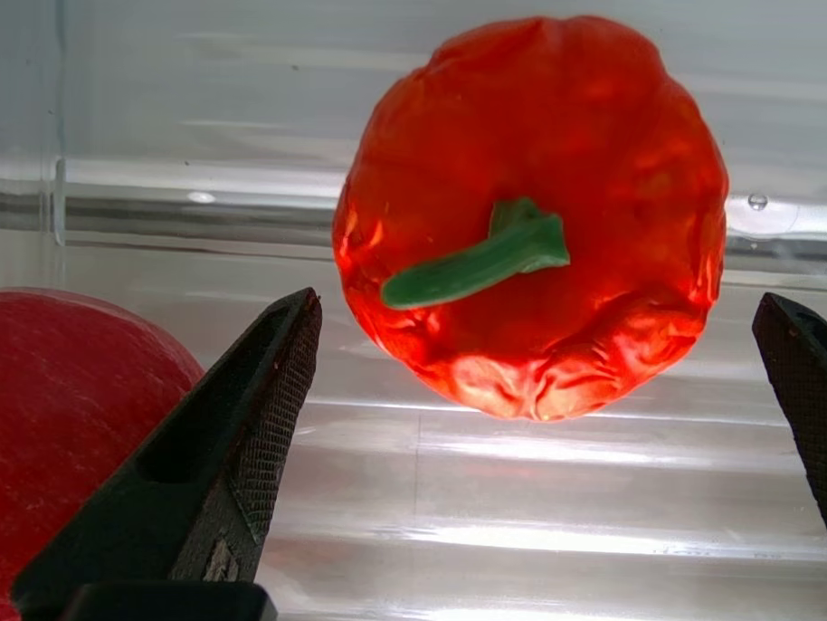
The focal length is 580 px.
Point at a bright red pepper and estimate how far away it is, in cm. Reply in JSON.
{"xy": [536, 218], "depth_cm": 9.5}
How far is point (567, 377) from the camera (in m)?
0.10
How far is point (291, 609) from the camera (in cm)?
18.2
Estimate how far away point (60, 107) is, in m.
0.17
